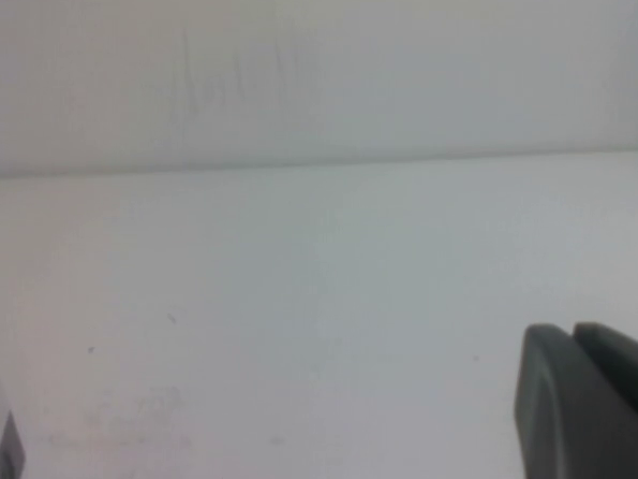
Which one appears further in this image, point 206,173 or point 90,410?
point 206,173

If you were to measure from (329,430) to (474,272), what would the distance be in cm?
20.3

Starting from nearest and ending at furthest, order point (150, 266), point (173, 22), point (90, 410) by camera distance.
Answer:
point (90, 410), point (150, 266), point (173, 22)

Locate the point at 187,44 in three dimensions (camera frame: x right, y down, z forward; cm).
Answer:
(-13.6, -20.1, 67.5)

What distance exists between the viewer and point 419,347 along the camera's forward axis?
433mm

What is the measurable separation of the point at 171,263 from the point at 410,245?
209 millimetres

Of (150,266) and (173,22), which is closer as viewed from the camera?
(150,266)

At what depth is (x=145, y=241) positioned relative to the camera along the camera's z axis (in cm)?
61.0

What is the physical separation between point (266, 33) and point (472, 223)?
0.286 m

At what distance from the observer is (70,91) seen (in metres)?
0.703

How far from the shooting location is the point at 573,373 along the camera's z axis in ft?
0.275

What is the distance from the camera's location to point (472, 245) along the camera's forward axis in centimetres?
55.3

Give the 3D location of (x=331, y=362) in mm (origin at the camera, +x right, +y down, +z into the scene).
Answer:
(8, 81, 426)

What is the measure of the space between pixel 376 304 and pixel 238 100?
1.069 feet

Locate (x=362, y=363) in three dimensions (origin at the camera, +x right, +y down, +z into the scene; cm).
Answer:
(2.9, 8.1, 42.2)

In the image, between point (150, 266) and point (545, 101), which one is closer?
point (150, 266)

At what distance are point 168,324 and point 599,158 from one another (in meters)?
0.494

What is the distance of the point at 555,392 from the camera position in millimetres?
78

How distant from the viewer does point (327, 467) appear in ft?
1.137

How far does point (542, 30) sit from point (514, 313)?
1.153 feet

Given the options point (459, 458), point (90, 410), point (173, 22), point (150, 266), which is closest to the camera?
point (459, 458)

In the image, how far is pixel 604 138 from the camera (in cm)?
73.3

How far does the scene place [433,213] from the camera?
615 millimetres
